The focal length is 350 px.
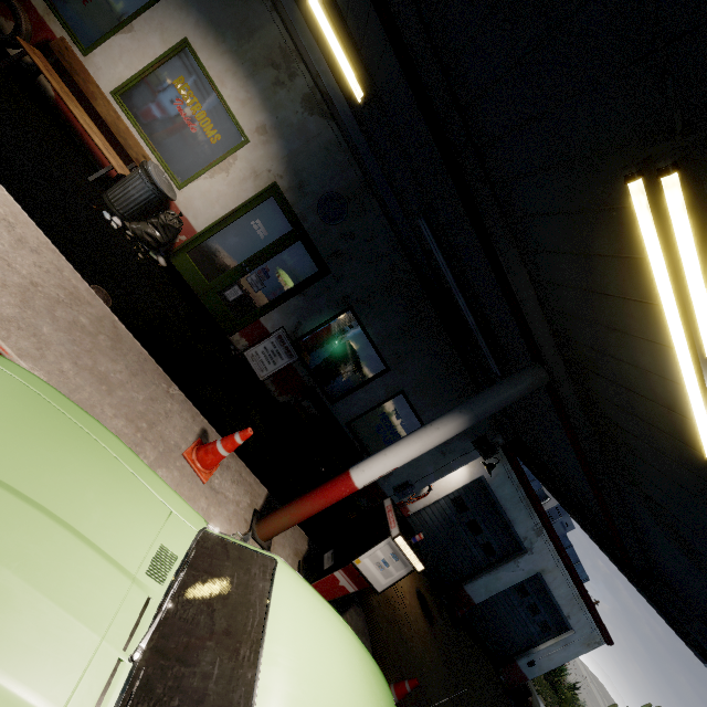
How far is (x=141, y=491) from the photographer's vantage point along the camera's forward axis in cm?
217

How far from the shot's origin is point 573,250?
267 centimetres

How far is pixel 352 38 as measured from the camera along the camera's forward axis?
4.30m

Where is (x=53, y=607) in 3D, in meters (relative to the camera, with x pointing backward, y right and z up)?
(-1.44, -1.22, -1.03)

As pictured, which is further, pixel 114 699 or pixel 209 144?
pixel 209 144

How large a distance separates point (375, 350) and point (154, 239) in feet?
15.4

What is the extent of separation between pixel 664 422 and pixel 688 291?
61.0 inches

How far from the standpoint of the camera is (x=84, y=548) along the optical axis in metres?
1.67

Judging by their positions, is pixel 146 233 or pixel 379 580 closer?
pixel 379 580

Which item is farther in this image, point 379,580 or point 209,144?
point 209,144

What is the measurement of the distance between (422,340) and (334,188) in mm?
3588

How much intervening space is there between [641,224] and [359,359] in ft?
20.7

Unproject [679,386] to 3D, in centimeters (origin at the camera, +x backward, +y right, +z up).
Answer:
(-244, 225, -22)

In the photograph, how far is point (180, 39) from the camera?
19.0 ft

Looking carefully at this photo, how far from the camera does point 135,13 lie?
5.61 m

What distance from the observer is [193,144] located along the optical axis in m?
6.30

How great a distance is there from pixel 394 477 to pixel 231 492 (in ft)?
17.7

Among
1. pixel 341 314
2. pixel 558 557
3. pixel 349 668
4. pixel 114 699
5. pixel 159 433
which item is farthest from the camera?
pixel 558 557

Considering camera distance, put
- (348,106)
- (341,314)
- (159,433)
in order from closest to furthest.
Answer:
(159,433) < (348,106) < (341,314)

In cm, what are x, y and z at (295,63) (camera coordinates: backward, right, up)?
(-602, -99, 494)

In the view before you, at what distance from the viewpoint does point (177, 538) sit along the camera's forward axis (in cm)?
219

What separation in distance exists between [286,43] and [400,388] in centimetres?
673

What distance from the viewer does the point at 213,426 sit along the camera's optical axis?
16.7 feet
